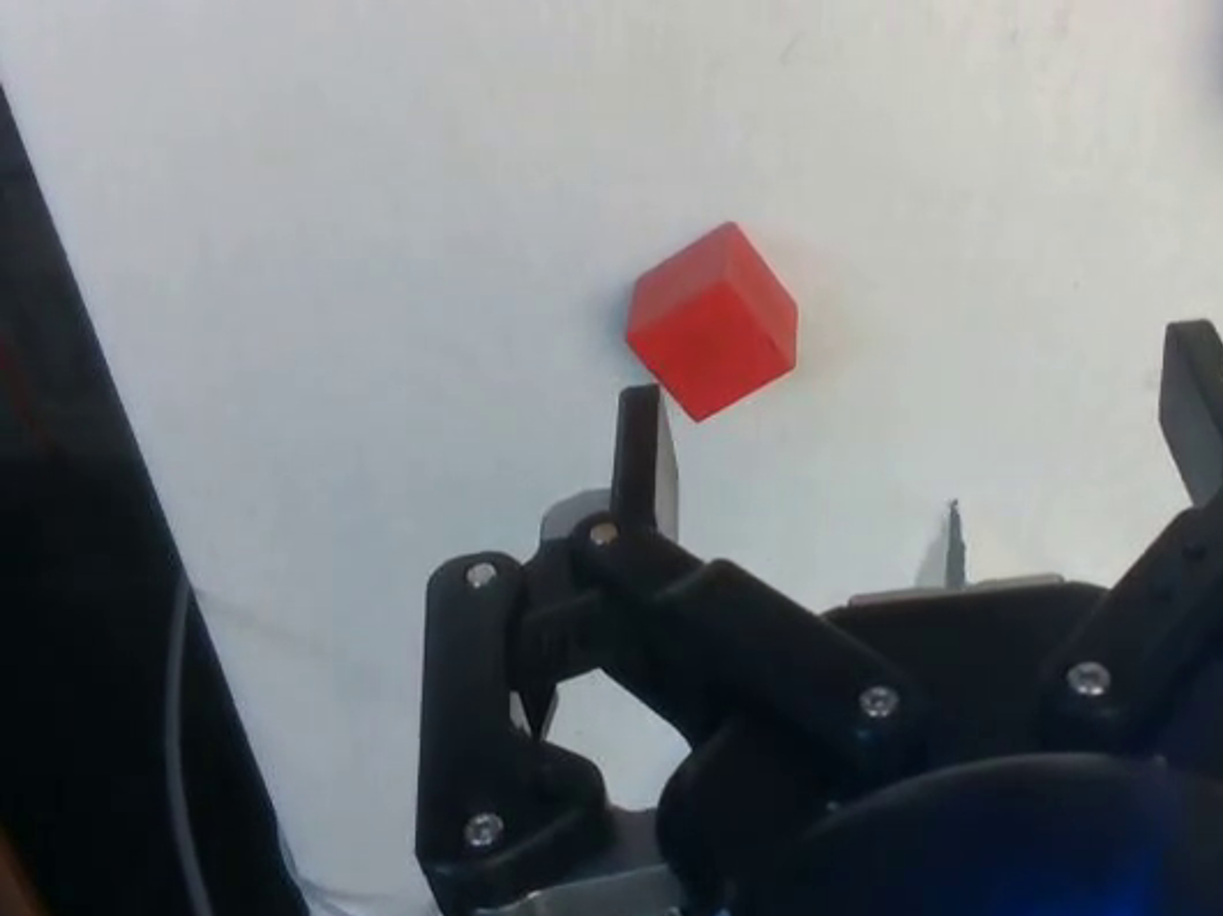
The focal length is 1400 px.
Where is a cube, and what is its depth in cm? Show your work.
Location: (711, 319)
Endpoints: (669, 256), (755, 390)
Size in pixels = √((755 − 669)² + (390 − 256)²) = 159 px
Real size ≈ 6.7 cm
Distance = focal length × real size ÷ size in pixels = 1400 × 6.7 ÷ 159 = 59.0 cm
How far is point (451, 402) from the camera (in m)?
0.63
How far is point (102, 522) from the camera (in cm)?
164.6
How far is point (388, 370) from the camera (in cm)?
62.5
